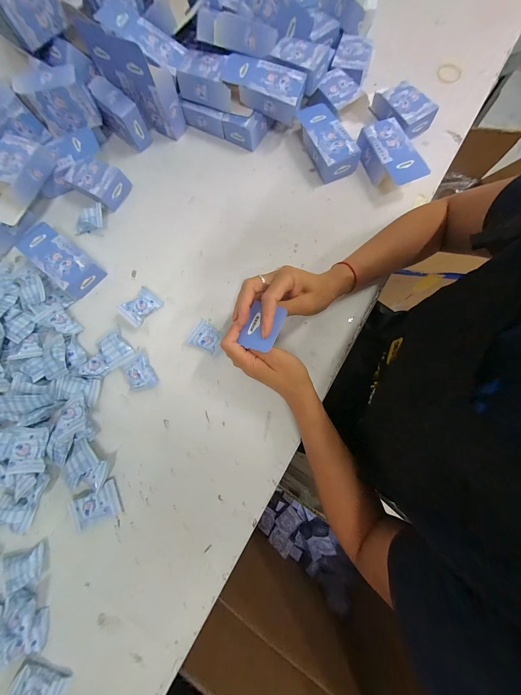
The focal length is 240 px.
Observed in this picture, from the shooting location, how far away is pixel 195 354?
14.43 inches

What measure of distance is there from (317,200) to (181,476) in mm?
501

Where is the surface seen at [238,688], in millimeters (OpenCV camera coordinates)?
(-40, 618, 427)

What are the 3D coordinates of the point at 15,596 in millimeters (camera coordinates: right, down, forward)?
(-312, 317, 301)

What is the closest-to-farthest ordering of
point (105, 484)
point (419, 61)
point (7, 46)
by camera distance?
point (105, 484), point (7, 46), point (419, 61)

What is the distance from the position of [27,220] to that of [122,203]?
0.535 ft

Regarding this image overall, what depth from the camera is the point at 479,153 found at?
789 millimetres

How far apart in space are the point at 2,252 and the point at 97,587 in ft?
1.786

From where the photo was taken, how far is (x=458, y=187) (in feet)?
2.833

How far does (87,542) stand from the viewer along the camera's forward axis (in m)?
0.319

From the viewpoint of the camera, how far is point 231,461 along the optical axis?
1.109 ft

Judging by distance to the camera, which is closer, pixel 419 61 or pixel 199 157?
pixel 199 157

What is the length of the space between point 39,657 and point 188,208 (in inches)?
26.30

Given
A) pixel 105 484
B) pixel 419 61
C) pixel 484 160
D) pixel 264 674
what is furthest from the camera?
pixel 484 160

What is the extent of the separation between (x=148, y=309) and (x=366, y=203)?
41.7 centimetres

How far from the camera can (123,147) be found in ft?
1.512

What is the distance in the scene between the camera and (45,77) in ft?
1.201

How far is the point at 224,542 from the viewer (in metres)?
0.318

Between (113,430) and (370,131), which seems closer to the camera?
(113,430)

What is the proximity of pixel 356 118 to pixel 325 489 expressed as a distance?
64.0cm

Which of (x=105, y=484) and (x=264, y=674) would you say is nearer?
(x=105, y=484)

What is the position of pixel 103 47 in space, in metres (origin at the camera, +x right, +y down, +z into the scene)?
(-0.243, -0.464, 0.364)

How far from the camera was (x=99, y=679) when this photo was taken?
0.949ft
